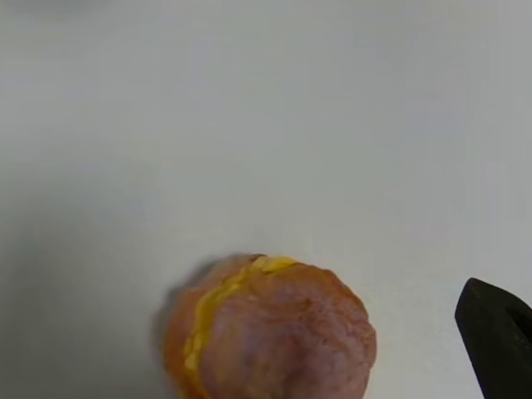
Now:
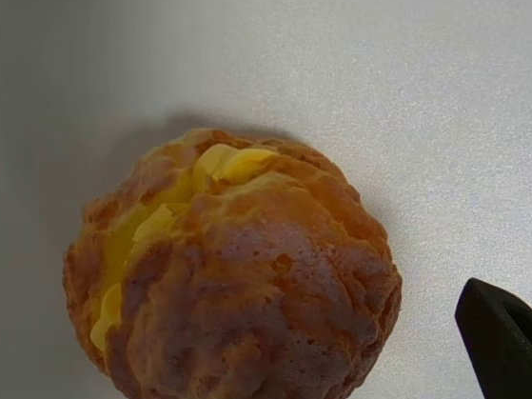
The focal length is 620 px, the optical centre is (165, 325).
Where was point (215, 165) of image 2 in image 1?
[263, 264]
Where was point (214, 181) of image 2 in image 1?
[263, 271]
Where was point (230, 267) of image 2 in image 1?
[277, 305]
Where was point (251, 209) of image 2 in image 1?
[287, 276]
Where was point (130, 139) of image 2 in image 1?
[201, 273]
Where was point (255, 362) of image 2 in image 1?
[294, 353]
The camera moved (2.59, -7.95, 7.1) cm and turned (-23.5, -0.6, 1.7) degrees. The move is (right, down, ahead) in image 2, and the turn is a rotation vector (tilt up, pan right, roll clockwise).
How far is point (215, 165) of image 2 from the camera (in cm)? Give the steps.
In image 1: (263, 264)
Lens distortion: small
Corrected for the turn = (263, 264) rotated by (23.5, 0.6, -1.7) degrees = (278, -24)
Disparity in y = -24 - 165 = -189 px
Pixels from centre = -24 - 325 = -349 px
Depth = (focal length * move down - pixels from centre * move ahead) / disparity = (620 * (-7.95) - (-349) * 7.1) / (-189) = (-4929 - (-2477.9)) / (-189) = -2451.1 / (-189) = 13.0 cm
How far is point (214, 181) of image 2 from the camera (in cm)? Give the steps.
In image 1: (263, 271)
Lens distortion: small
Corrected for the turn = (263, 271) rotated by (23.5, 0.6, -1.7) degrees = (277, -15)
Disparity in y = -15 - 181 = -196 px
Pixels from centre = -15 - 325 = -340 px
Depth = (focal length * move down - pixels from centre * move ahead) / disparity = (620 * (-7.95) - (-340) * 7.1) / (-196) = (-4929 - (-2414)) / (-196) = -2515 / (-196) = 12.8 cm
